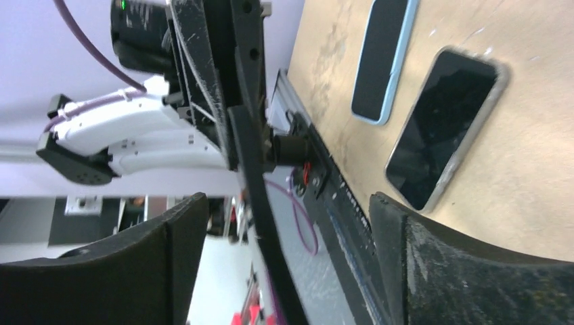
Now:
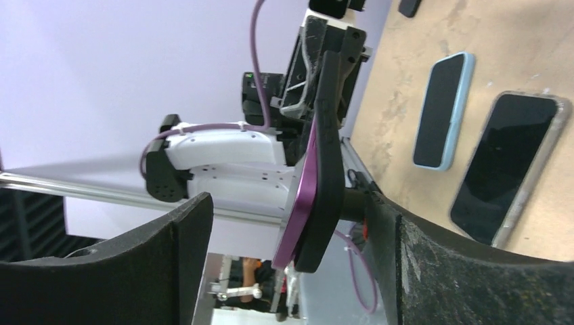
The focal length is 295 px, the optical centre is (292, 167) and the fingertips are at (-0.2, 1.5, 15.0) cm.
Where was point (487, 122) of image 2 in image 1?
[427, 77]
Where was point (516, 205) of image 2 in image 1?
[447, 171]
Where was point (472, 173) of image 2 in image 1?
[410, 133]
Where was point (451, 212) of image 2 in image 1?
[387, 169]
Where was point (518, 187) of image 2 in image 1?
[452, 154]
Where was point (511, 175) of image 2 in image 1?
[446, 140]
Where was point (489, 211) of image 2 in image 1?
[423, 174]
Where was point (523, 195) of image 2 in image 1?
[455, 162]
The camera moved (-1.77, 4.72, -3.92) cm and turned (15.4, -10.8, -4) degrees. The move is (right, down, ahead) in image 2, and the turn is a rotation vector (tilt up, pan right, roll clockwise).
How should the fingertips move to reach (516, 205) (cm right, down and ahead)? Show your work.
In image 1: (447, 171)
Lens distortion: small
With the camera's turn undone = (447, 171) rotated by (-15.4, 10.8, 4) degrees = (534, 274)
Disparity in y = 274 - 205 = 69 px
Pixels from centre = 274 - 167 = 107 px
Depth = (focal length * move down - pixels from centre * move ahead) / disparity = (295 * 4.72 - 107 * (-3.92)) / 69 = (1392.4 - (-419.44)) / 69 = 1811.84 / 69 = 26.3 cm
Right of the camera ≈ 20.3 cm
Down from the camera ≈ 3.4 cm
From the fingertips = (right, down, depth) - fingertips = (20.3, 3.4, 26.3) - (-0.2, 1.5, 15.0) = (20.5, 1.9, 11.3) cm
Would the fingertips close on that exact spot? no
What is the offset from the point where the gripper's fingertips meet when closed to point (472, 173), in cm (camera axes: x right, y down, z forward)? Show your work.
In image 1: (410, 133)
Lens distortion: small
With the camera's turn undone = (410, 133) rotated by (-15.4, 10.8, 4) degrees = (482, 225)
Disparity in y = 225 - 173 = 52 px
Pixels from centre = 225 - 167 = 58 px
Depth = (focal length * move down - pixels from centre * move ahead) / disparity = (295 * 4.72 - 58 * (-3.92)) / 52 = (1392.4 - (-227.36)) / 52 = 1619.76 / 52 = 31.1 cm
Right of the camera ≈ 19.2 cm
Down from the camera ≈ 0.7 cm
From the fingertips = (right, down, depth) - fingertips = (19.2, 0.7, 31.1) - (-0.2, 1.5, 15.0) = (19.4, -0.8, 16.1) cm
Would the fingertips close on that exact spot? no
